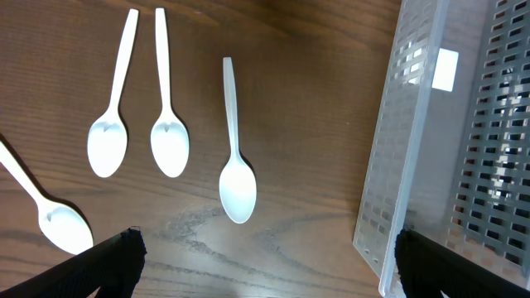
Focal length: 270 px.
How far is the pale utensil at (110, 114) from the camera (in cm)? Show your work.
True size ~ 14.5 cm
Opposite edges: (102, 176), (122, 33)
Apparent size = sqrt((122 - 102)**2 + (176 - 33)**2) = 144 px
Distance from the camera = focal length * true size / apparent size = 270 * 14.5 / 144 = 27.2 cm
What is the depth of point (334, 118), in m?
0.292
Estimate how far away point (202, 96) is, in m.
0.277
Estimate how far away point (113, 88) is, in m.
0.267
